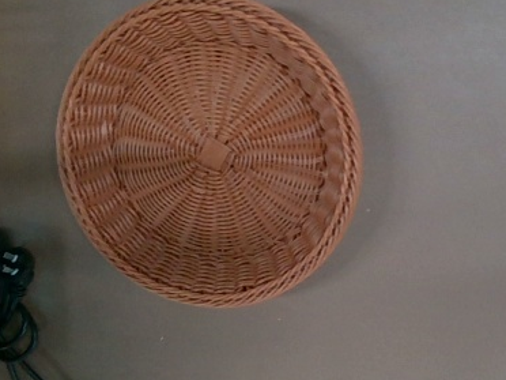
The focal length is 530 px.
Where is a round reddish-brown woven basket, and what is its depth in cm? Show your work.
Location: (210, 151)
Opposite edges: (59, 149), (361, 149)
Span in the image = 361 - 59 = 302 px
True span ≈ 28.8 cm
Distance from the camera = focal length * true span / span in the image = 530 * 28.8 / 302 = 50.5 cm
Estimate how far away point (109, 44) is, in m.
0.48
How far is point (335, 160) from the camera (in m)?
0.50
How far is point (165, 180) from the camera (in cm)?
54.6
